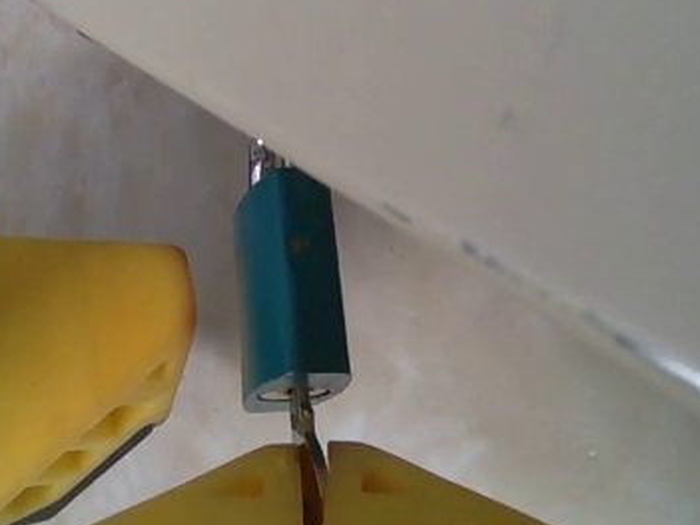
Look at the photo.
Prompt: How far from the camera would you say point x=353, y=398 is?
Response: Roughly 17.2 centimetres

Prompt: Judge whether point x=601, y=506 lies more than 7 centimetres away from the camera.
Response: Yes

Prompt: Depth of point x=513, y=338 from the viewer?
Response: Roughly 14.4 centimetres

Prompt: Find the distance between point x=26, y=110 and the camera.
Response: Roughly 32.4 centimetres

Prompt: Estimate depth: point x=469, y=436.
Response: Roughly 15.0 centimetres

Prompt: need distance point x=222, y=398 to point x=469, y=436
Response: Roughly 7.9 centimetres

